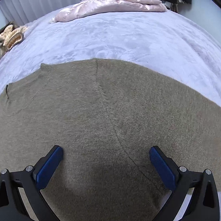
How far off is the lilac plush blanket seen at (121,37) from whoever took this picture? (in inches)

approximately 7.0 inches

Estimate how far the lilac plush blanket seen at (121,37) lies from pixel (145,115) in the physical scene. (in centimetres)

approximately 17.1 centimetres

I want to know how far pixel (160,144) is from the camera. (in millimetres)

approximately 95 millimetres

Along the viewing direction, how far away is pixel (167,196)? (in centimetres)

approximately 7.2 centimetres

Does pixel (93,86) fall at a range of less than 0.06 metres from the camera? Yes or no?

no

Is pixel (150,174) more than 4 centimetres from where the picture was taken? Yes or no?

yes

